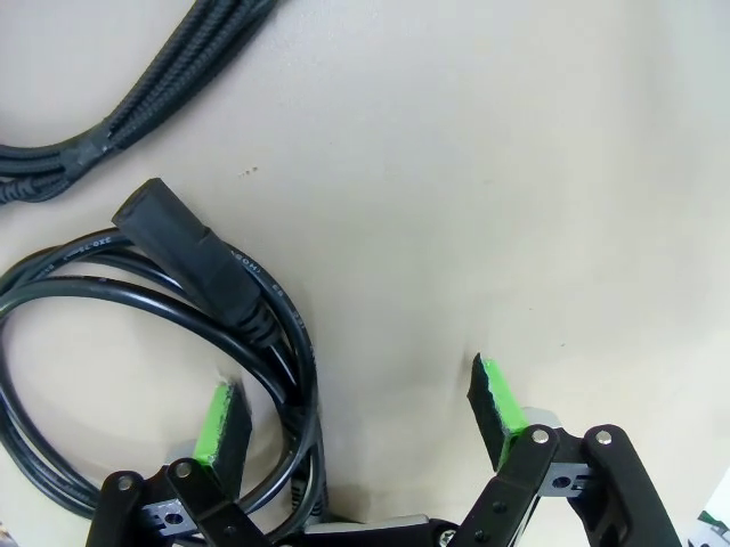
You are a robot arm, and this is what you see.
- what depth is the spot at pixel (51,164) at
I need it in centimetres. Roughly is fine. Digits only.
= 10
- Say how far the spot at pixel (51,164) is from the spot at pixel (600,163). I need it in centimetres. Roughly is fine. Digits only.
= 19
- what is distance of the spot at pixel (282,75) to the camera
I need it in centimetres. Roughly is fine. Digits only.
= 11
